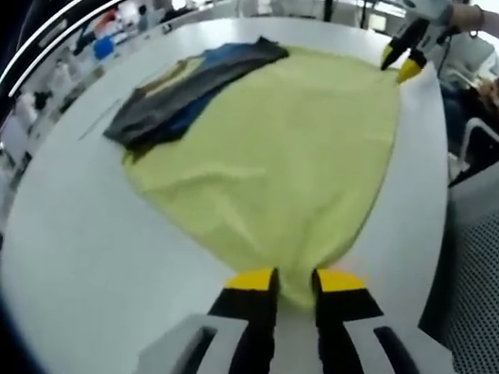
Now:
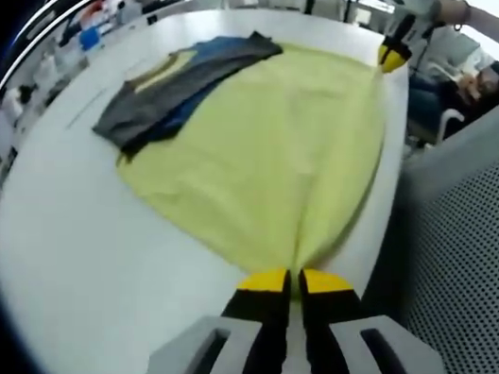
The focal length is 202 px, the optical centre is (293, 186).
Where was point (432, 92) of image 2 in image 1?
[453, 99]
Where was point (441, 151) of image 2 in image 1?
[488, 180]
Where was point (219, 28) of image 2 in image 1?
[234, 36]
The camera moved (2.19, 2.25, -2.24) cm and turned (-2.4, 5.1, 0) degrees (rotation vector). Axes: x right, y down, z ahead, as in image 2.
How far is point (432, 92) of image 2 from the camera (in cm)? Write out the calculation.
Same point in image 1: (453, 99)
Lens distortion: too large to triangulate
Estimated depth ≈ 70.4 cm
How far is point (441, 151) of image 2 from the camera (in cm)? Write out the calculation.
Same point in image 1: (488, 180)
Lens distortion: too large to triangulate
Estimated depth ≈ 15.1 cm
